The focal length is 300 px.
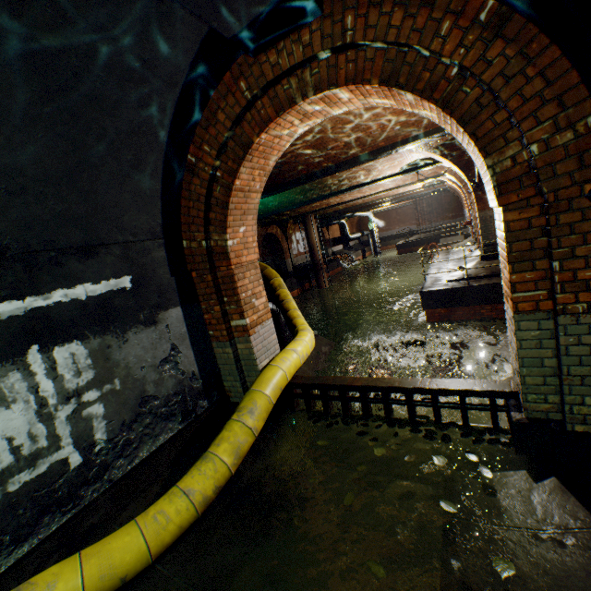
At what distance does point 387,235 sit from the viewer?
4606cm

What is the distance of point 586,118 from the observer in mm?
2117

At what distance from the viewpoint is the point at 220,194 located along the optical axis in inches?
155

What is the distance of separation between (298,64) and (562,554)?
4.63 meters

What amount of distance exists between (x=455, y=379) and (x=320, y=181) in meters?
9.96

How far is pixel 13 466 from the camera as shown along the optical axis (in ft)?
8.36

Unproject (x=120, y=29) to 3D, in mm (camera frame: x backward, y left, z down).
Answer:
(-2350, 1391, -2118)

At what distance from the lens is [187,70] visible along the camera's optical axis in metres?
2.99

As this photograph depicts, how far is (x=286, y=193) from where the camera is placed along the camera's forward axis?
41.6ft

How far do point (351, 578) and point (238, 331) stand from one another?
9.88ft

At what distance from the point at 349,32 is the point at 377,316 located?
25.6 meters

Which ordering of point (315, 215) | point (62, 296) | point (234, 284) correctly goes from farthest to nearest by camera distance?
point (315, 215) → point (234, 284) → point (62, 296)

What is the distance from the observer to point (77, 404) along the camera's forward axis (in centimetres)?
300

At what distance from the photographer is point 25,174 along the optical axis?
254 cm

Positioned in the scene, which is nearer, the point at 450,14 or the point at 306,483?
the point at 450,14

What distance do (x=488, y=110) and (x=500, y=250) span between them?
4.45 ft

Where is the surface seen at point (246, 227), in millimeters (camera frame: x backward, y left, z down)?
(-4414, 738, -1014)

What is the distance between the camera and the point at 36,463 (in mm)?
2682

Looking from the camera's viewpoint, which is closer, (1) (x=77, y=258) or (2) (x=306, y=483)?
(1) (x=77, y=258)

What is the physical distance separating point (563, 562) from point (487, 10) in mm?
4007

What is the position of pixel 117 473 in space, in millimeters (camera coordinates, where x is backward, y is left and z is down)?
(-3264, 1963, 1963)

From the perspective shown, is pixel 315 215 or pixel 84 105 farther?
pixel 315 215

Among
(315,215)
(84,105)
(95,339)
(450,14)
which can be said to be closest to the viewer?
(450,14)
